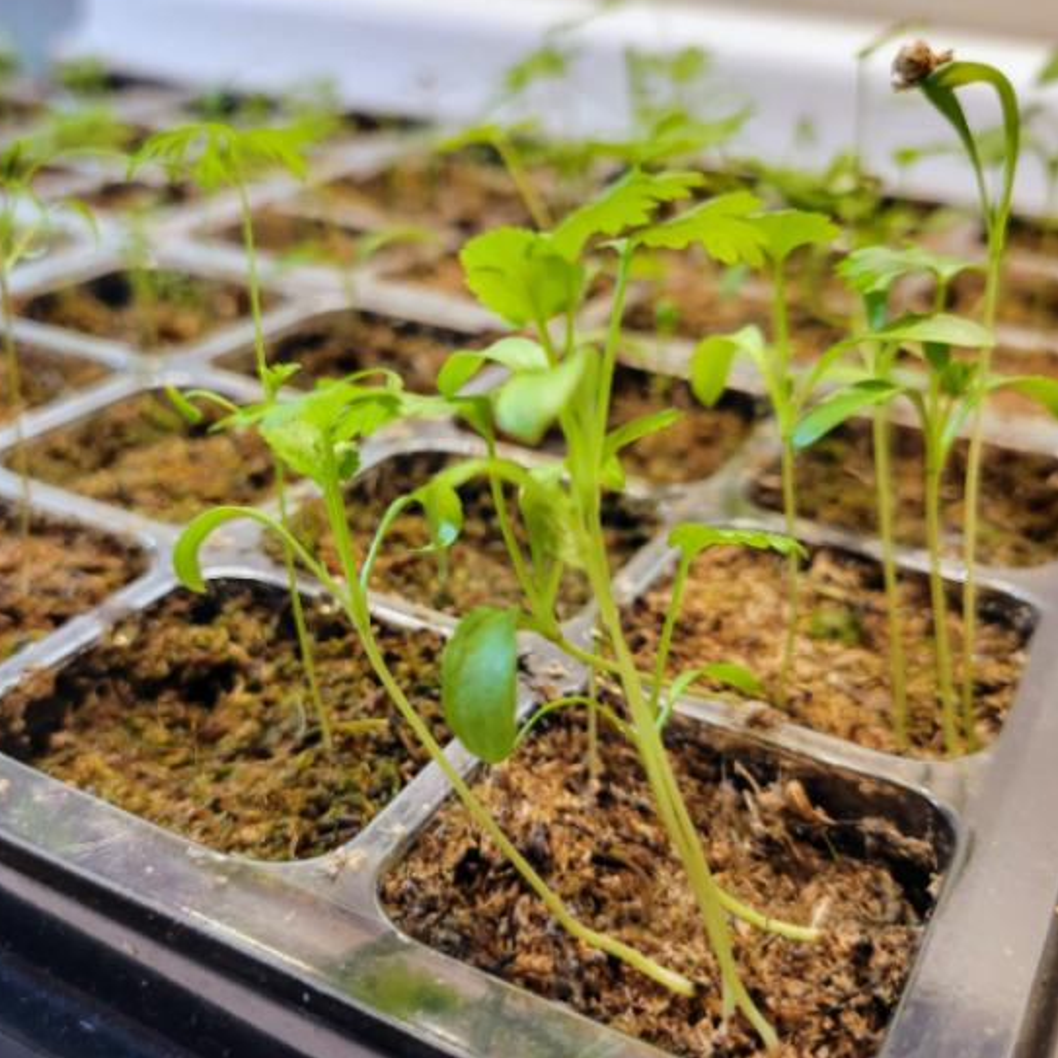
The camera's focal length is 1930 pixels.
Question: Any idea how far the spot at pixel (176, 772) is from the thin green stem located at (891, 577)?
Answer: 7.6 cm

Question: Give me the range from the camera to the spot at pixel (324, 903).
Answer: 16.6 cm

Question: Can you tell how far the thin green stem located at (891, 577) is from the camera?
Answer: 19.6 cm

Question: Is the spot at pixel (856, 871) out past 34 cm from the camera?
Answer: no

